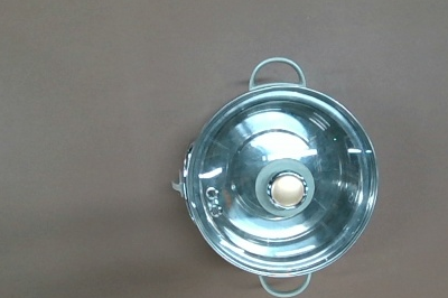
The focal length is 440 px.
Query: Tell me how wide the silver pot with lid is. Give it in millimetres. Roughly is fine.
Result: 243
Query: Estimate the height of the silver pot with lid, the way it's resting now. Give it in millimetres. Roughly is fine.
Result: 193
